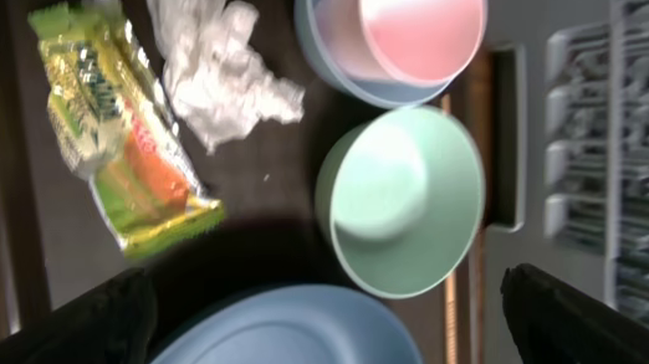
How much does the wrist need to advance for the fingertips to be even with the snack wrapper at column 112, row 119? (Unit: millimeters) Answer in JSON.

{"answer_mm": 121}

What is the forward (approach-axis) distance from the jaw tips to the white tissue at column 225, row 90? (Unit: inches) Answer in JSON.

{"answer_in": 5.6}

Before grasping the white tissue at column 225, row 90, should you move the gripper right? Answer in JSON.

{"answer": false}

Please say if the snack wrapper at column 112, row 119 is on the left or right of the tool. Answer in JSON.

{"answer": "left"}

